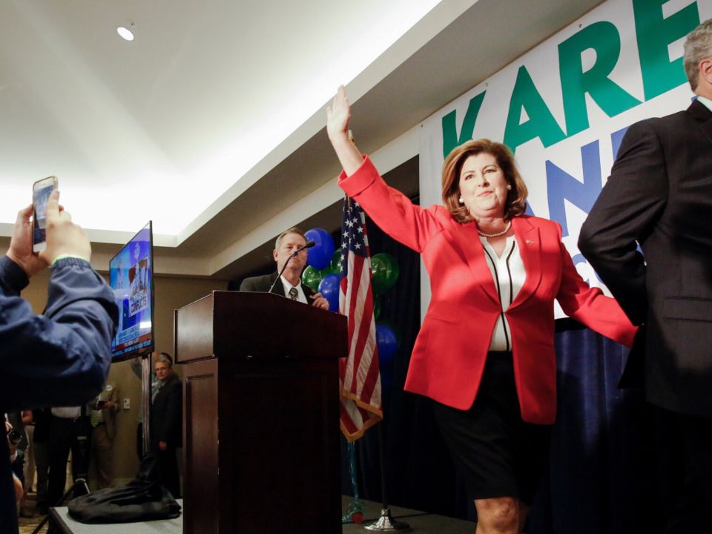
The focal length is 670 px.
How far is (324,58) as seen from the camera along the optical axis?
4697mm

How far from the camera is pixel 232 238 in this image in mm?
8313

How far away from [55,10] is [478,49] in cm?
358

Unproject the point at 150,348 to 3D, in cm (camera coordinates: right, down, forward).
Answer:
(-118, 46, 380)

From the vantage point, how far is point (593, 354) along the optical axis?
3087 millimetres

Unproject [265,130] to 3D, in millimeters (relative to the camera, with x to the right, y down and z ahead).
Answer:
(-799, -1202, 5848)

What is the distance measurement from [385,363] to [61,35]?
13.1 feet

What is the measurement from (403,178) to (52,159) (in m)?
4.12

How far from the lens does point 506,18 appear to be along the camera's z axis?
11.2 ft

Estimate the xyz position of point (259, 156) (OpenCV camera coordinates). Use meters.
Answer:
(-0.90, -1.03, 6.21)

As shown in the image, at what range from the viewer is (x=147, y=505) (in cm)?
343

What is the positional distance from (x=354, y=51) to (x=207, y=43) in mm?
1274

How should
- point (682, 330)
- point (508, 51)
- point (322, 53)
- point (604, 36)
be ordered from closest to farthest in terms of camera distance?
point (682, 330)
point (604, 36)
point (508, 51)
point (322, 53)

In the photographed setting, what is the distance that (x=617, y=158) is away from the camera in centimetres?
147

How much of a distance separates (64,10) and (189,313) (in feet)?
13.6

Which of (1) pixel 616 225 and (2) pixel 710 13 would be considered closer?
(1) pixel 616 225

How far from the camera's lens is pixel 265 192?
20.8 ft

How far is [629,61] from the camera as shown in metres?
2.91

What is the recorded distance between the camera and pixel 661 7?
2.80 meters

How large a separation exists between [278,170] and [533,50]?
8.85 feet

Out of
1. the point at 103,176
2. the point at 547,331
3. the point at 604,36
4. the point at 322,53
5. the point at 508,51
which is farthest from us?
the point at 103,176

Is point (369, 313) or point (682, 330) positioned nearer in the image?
point (682, 330)

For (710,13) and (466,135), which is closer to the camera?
(710,13)
